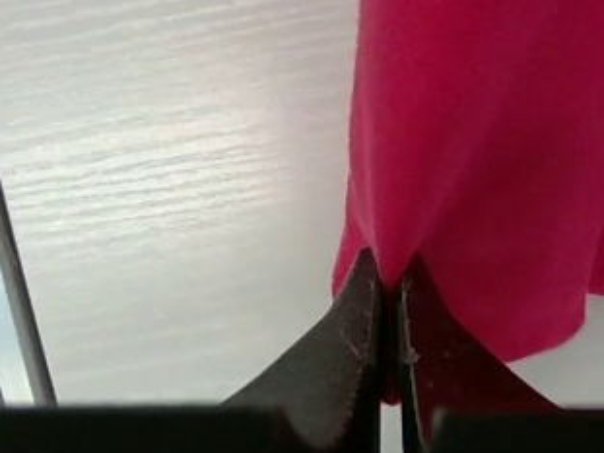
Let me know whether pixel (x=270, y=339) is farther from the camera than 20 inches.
No
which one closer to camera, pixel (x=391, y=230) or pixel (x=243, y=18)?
Pixel (x=391, y=230)
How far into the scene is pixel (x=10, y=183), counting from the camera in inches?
~8.2 inches
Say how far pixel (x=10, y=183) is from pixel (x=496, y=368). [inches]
~6.1 inches
